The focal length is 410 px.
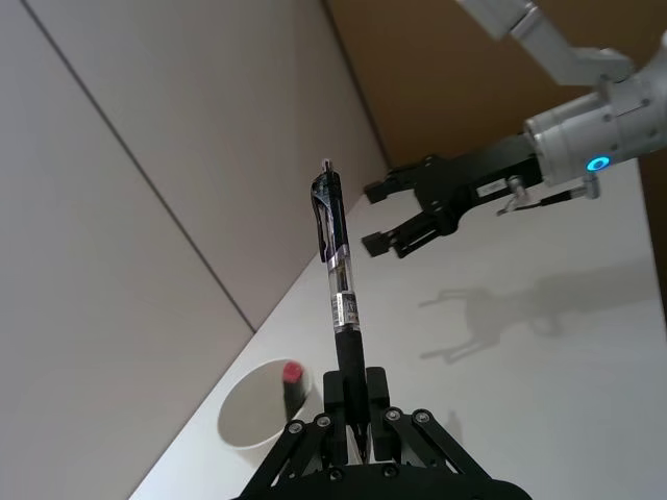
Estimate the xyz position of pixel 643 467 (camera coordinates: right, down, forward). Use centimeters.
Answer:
(23.6, 16.4, 30.9)

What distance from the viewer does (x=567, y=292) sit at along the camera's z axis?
0.480 meters

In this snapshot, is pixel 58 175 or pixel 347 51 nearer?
pixel 58 175

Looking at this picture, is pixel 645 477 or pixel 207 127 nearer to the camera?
pixel 645 477

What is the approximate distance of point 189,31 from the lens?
1.896ft

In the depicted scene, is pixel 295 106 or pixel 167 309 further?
pixel 295 106

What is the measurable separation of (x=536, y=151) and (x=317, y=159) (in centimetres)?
52.9

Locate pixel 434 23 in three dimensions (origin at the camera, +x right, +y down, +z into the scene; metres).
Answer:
(0.193, -0.435, 0.775)

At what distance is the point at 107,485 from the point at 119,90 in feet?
1.584

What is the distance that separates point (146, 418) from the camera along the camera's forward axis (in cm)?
52.8

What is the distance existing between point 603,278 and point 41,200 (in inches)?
25.33

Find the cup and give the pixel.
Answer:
(255,418)

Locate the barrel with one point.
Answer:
[336, 271]

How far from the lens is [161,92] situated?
54.6cm

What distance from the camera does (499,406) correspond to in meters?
0.384

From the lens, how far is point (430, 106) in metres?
0.886

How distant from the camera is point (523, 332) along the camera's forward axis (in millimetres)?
448

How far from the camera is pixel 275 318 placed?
2.133ft

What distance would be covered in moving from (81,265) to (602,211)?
69.3 cm
